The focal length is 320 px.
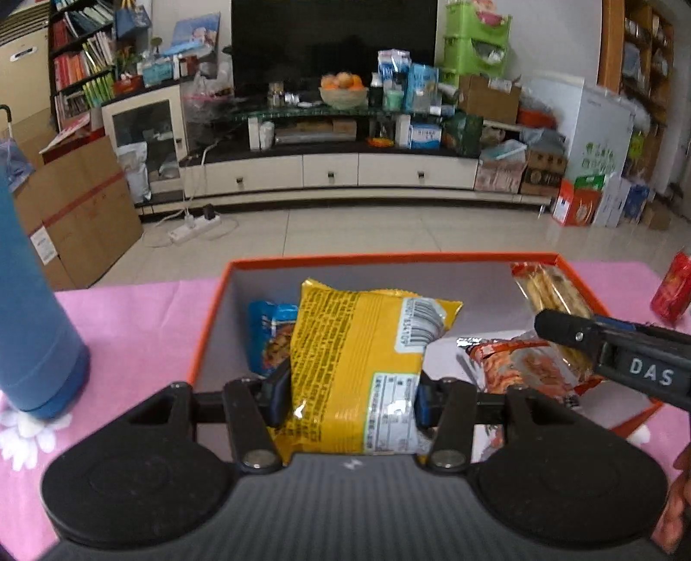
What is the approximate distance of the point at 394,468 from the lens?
5.7 centimetres

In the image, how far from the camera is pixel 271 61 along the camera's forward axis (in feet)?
4.12

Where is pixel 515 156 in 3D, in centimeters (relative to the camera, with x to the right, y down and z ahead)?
(77.5, -62.5, 133.3)

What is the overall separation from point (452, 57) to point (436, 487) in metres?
1.92

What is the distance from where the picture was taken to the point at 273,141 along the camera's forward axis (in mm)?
1294

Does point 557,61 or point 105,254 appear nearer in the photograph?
point 105,254

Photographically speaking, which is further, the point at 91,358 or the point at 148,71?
the point at 148,71

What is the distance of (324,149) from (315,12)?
0.75m

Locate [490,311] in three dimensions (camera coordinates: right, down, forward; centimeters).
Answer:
(12.4, 2.5, 28.0)

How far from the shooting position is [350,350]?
12.7 cm

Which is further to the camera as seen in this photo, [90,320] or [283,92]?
[283,92]

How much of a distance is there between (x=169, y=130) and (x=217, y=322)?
152.7cm

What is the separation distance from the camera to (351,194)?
1.41 metres

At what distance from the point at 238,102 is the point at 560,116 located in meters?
1.70

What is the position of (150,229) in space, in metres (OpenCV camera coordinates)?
(-0.998, -0.269, 1.302)

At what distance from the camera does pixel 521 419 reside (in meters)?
0.07

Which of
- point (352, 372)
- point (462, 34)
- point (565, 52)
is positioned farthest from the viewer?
point (565, 52)

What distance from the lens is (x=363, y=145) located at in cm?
133.3

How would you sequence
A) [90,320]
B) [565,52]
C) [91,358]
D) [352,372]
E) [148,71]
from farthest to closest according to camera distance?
[565,52]
[148,71]
[90,320]
[91,358]
[352,372]

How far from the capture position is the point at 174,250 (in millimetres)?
1163

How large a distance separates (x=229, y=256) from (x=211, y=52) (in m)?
1.24

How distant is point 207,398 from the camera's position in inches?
3.53

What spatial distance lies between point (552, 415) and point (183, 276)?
3.897ft
